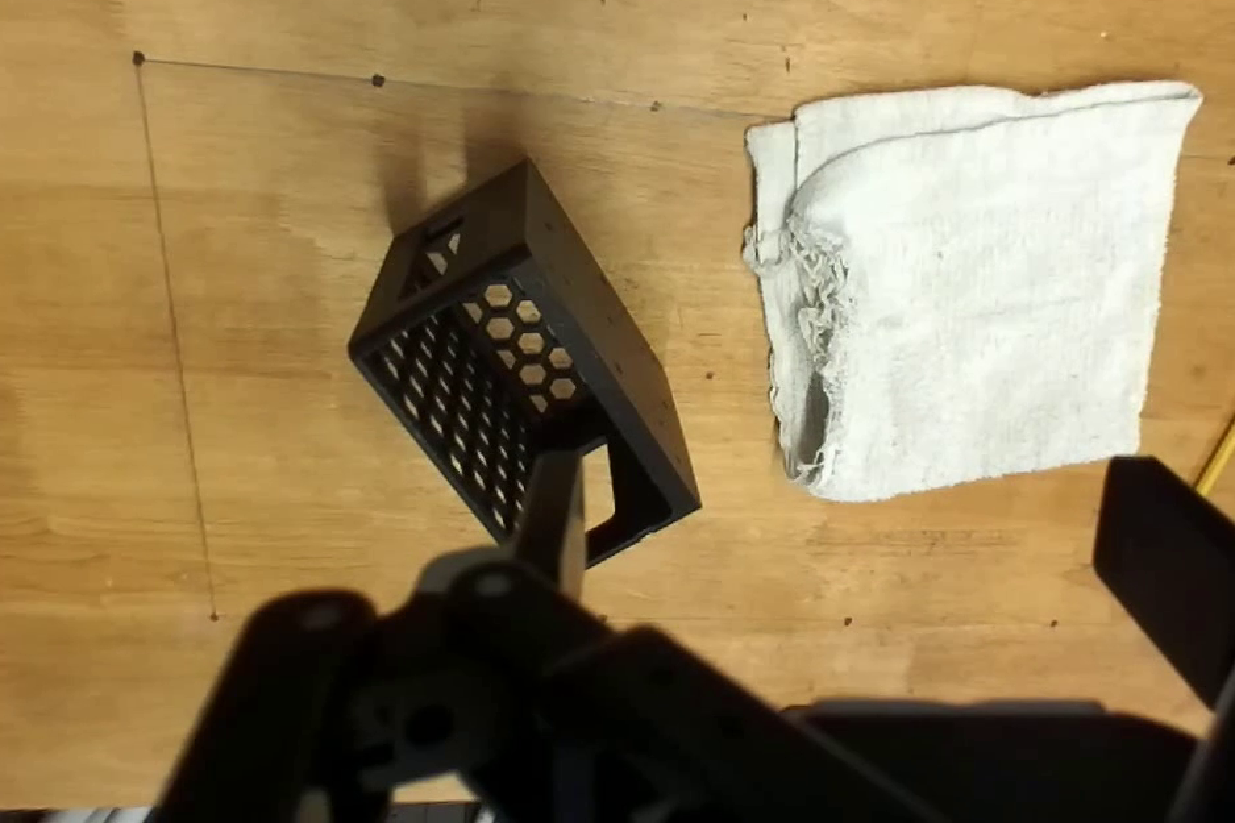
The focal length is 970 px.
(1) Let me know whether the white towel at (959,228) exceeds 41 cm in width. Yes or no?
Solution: no
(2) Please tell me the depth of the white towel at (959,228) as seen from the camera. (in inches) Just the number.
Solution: 19.4
